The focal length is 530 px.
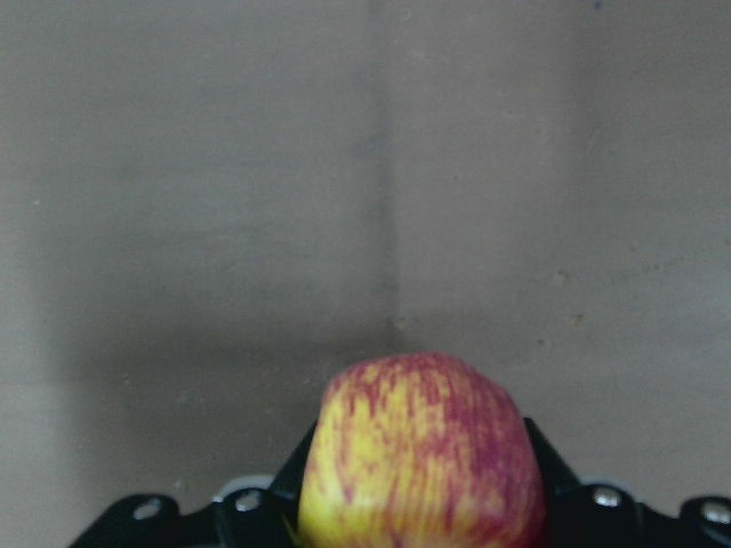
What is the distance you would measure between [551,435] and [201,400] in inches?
4.41

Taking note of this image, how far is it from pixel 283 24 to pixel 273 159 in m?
0.037

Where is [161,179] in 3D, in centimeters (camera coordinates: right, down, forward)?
(-6.3, -2.7, 15.6)

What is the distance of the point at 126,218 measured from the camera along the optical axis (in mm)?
159

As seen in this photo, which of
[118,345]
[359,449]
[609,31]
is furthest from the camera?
[118,345]

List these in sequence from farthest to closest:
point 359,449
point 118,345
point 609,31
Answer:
1. point 118,345
2. point 609,31
3. point 359,449

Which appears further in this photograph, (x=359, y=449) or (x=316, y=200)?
(x=316, y=200)

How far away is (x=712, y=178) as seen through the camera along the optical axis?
15.4 centimetres

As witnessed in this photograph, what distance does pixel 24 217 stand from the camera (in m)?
0.159

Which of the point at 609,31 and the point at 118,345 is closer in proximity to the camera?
the point at 609,31

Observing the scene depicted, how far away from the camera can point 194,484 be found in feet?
0.578

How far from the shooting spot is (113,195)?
0.516ft

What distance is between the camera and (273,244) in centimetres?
15.9

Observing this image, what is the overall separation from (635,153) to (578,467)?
10.0 centimetres

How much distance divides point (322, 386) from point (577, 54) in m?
0.122

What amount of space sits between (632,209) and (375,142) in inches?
3.05

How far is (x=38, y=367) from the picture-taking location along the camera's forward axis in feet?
0.554

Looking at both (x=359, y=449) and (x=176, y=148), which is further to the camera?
(x=176, y=148)

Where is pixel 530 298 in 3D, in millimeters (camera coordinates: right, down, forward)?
(47, 8, 161)

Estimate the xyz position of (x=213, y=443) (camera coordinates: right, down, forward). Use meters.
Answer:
(-0.053, 0.055, 0.173)

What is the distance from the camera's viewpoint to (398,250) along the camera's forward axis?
159mm

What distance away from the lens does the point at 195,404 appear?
0.170 metres

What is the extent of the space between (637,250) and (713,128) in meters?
0.040
